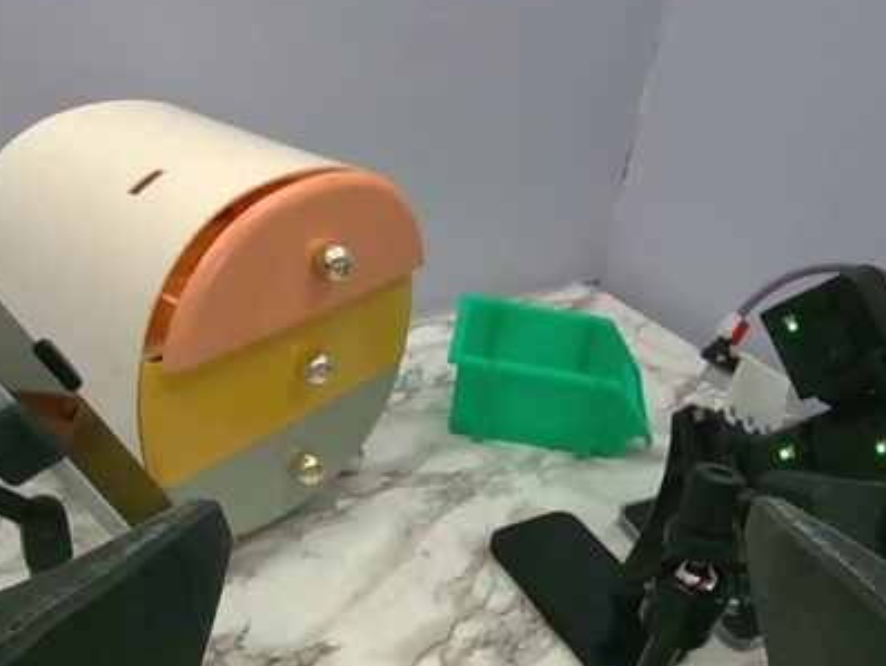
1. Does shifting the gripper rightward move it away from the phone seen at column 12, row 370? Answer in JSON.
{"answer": true}
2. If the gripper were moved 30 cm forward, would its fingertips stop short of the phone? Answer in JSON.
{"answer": false}
